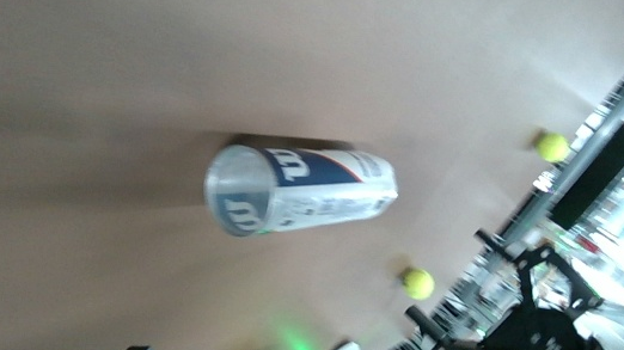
gripper opening for the can:
0.066 metres.
